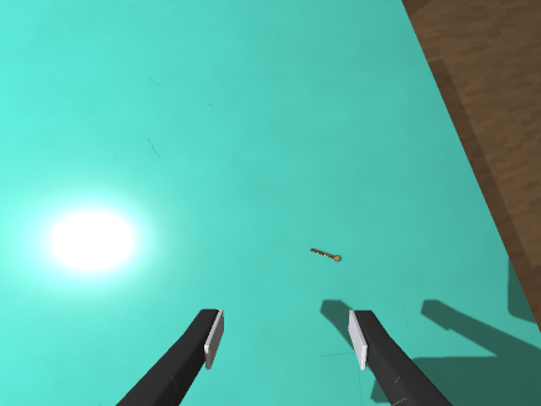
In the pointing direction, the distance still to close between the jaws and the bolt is 0.10 m.
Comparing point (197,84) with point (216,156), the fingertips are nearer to point (216,156).
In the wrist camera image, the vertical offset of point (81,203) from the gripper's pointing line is 0.03 m up.
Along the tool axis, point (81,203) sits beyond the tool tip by 0.10 m.
